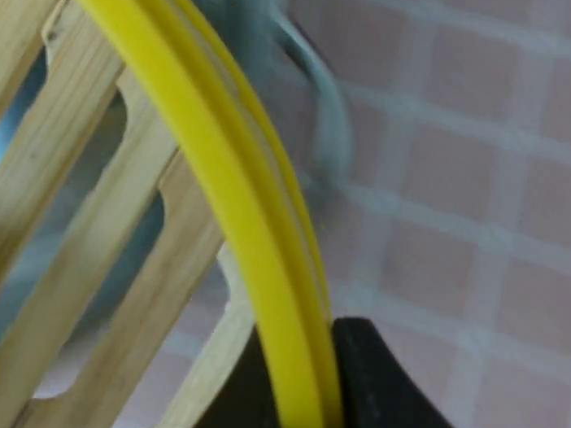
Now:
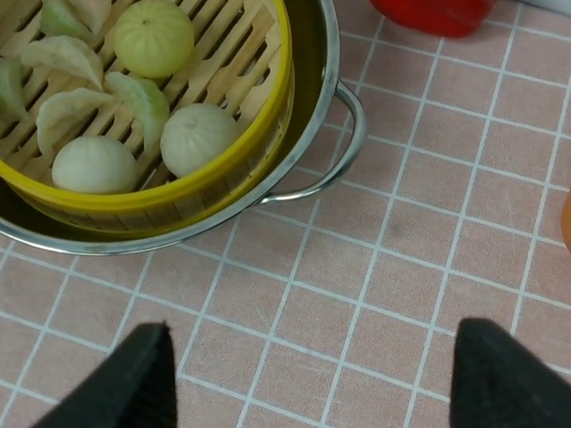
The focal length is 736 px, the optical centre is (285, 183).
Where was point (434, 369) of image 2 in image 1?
out of view
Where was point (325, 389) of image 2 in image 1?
out of view
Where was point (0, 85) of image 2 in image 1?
out of view
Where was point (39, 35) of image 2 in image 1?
out of view
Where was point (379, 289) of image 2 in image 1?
hidden
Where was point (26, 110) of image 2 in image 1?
out of view
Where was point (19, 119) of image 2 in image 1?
out of view
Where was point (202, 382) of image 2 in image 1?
out of view
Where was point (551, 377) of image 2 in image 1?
on the gripper
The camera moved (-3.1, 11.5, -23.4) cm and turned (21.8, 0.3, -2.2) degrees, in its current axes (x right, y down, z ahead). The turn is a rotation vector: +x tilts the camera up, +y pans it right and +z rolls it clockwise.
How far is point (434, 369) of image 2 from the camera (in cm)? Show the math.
Match in image 1: out of view, so can't triangulate
Depth ≈ 46.3 cm
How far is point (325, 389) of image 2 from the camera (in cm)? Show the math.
Match in image 1: out of view, so can't triangulate
Depth ≈ 46.4 cm
